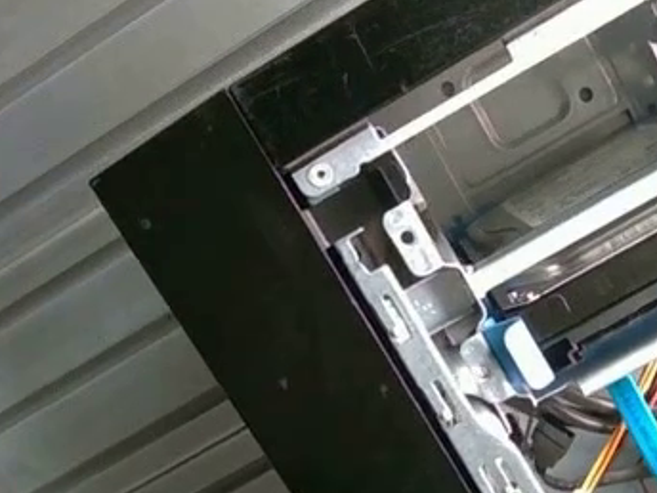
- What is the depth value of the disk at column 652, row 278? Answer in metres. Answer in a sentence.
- The depth of the disk at column 652, row 278 is 0.172m.
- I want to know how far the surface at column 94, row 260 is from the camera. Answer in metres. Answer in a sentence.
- In this image, the depth of the surface at column 94, row 260 is roughly 0.346m.
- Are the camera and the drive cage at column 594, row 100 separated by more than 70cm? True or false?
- False
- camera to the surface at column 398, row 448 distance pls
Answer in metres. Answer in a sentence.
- The estimated depth of the surface at column 398, row 448 from the camera is 0.162m.
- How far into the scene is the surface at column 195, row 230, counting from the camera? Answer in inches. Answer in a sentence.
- The surface at column 195, row 230 has a depth from the camera of 6.3in.
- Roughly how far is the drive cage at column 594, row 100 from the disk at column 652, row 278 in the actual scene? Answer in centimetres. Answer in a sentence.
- The segment joining the drive cage at column 594, row 100 and the disk at column 652, row 278 has a length of 15.9cm.
